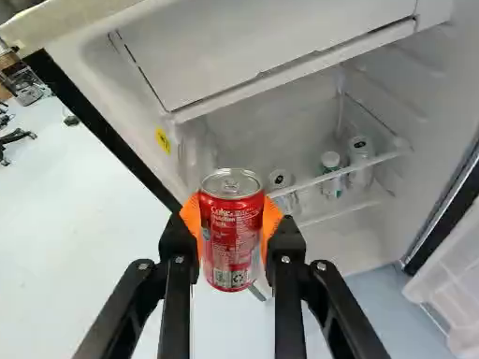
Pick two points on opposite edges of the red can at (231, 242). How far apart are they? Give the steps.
Actual size ≈ 11.0 cm
Opposite edges: (231, 168), (231, 291)
Apparent size = 291 - 168 = 123 px
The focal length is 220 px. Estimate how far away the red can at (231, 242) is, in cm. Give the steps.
Distance = focal length · actual size / apparent size = 220 · 11.0 / 123 = 19.7 cm
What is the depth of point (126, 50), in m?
0.239
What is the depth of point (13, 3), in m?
2.827
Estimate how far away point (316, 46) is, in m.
0.270
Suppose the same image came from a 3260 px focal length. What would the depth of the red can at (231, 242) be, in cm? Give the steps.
Distance = focal length · actual size / apparent size = 3260 · 11.0 / 123 = 291.5 cm
